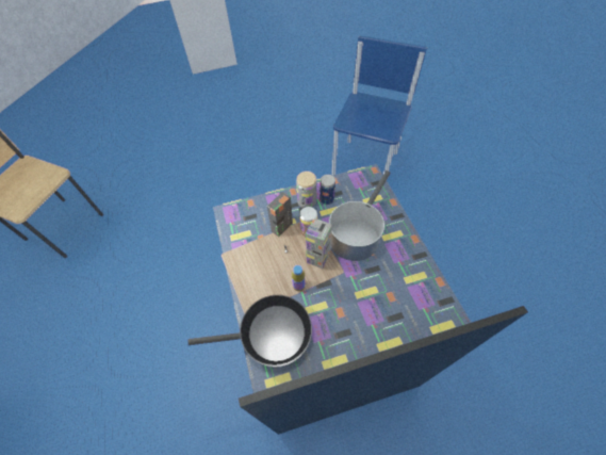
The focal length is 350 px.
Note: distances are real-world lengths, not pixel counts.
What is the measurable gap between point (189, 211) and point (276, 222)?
4.733 feet

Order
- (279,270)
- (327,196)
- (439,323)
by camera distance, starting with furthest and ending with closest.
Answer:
(327,196) → (279,270) → (439,323)

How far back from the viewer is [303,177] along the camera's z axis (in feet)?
4.523

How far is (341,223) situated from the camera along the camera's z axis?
4.680 feet

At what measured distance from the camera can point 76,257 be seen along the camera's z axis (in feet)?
7.707

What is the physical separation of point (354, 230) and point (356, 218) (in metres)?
0.056

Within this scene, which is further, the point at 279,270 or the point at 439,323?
the point at 279,270

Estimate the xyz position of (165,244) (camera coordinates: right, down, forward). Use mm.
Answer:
(-953, 118, 2390)

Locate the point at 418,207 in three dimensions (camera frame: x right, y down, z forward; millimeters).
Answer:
(813, -143, 2515)

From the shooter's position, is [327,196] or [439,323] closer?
[439,323]

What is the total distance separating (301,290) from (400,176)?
1711 millimetres

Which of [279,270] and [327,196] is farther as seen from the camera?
[327,196]

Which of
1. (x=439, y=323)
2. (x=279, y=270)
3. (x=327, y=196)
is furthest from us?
(x=327, y=196)

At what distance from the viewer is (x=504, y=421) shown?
1.770m

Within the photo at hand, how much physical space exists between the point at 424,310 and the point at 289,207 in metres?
0.604

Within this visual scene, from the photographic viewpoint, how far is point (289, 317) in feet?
3.979

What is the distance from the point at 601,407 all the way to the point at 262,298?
1.852m

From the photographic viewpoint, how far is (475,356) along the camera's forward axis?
194.5cm

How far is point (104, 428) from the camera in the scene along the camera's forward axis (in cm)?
177.0

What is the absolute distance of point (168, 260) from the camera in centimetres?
231.9

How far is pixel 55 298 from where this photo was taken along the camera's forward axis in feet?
7.155

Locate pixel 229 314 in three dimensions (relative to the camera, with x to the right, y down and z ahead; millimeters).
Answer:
(-446, 530, 2101)

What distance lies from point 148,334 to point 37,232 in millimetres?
936
